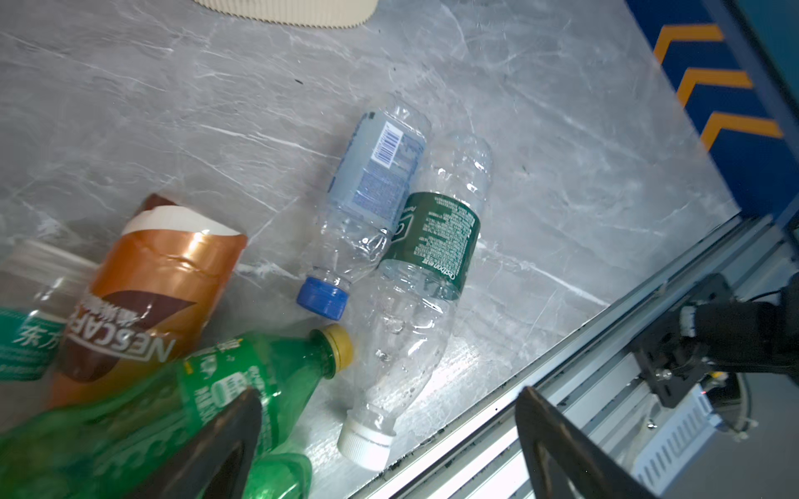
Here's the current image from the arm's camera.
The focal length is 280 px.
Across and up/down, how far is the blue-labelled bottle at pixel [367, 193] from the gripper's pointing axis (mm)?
The gripper should go 13 mm to the left and 32 mm up.

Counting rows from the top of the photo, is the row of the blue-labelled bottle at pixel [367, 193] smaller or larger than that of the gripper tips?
The row number is smaller for the blue-labelled bottle at pixel [367, 193].

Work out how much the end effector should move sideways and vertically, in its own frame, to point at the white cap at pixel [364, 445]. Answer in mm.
Aligning the claw with the white cap at pixel [364, 445] in the tool frame takes 13 mm to the left and 80 mm down.

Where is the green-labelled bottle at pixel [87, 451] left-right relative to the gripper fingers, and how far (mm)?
That's 110 mm to the left.

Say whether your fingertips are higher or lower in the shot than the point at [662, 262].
In the shot, the fingertips appear lower than the point at [662, 262].

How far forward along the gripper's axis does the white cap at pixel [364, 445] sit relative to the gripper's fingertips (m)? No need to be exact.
0.03 m.

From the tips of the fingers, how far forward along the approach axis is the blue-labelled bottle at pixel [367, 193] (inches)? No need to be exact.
About 5 in, forward only.

